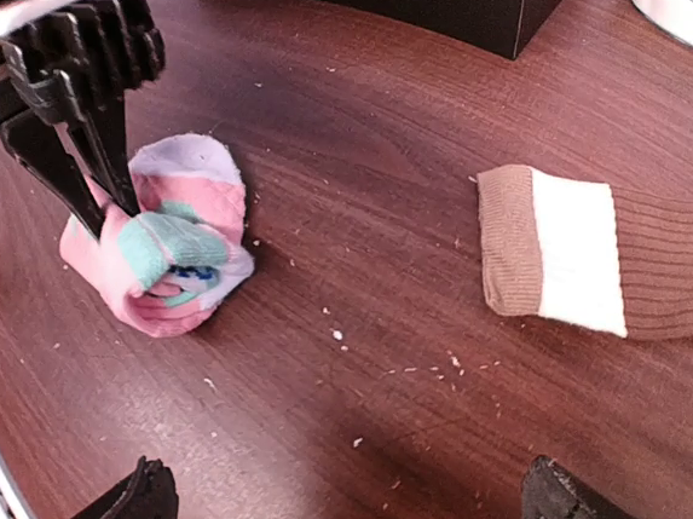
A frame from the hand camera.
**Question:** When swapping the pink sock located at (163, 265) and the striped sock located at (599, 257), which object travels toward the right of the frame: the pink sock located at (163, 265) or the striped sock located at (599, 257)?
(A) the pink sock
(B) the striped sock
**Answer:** (A) the pink sock

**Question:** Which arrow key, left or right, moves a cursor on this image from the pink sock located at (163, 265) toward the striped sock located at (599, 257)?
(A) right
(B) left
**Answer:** (A) right

